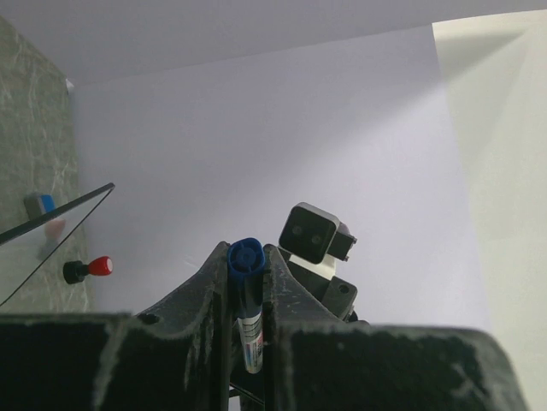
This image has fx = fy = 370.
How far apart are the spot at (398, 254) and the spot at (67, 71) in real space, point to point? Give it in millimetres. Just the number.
841
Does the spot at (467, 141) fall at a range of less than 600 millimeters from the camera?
No
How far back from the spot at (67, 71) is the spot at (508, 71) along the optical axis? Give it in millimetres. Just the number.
189
